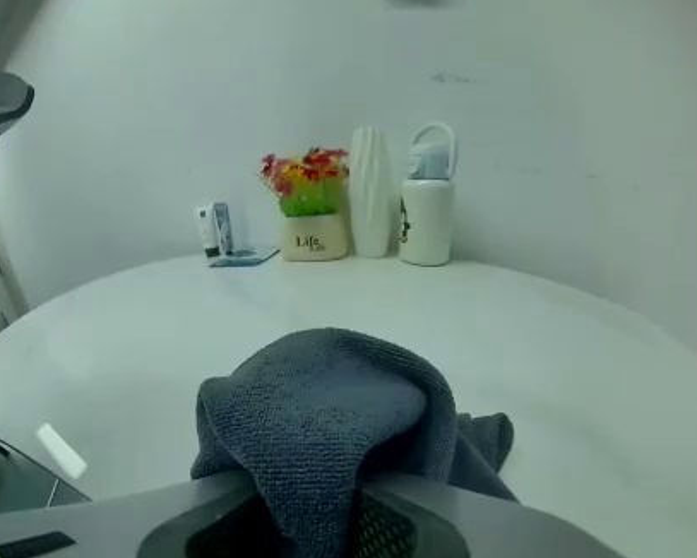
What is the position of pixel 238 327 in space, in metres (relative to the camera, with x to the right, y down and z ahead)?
(-0.121, 0.051, 0.267)

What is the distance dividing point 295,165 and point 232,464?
16.25 inches

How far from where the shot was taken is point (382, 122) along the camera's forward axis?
0.460m

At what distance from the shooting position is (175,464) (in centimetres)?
11.2

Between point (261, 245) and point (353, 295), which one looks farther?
point (261, 245)

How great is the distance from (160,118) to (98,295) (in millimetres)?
482

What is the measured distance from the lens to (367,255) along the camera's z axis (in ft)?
1.529

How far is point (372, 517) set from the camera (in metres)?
0.057

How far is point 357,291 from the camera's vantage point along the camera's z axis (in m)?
0.342

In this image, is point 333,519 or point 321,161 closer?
point 333,519

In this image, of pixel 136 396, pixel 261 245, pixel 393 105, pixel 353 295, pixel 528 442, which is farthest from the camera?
pixel 261 245

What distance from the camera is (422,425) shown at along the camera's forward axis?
0.090 meters

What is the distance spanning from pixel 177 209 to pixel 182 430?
0.667 m

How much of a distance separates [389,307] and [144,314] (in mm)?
343

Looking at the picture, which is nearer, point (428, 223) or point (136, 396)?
point (136, 396)

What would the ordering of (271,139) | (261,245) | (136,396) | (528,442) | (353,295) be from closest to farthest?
(528,442), (136,396), (353,295), (271,139), (261,245)

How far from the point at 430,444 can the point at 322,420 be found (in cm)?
4.9

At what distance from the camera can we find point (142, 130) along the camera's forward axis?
569mm

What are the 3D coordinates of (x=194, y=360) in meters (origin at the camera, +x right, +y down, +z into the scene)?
(-0.148, 0.074, 0.212)

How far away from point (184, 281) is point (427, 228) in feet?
1.386

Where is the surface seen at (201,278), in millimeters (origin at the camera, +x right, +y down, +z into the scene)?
(-261, -10, 423)

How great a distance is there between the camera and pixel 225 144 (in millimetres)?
539

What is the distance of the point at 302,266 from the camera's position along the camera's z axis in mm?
440
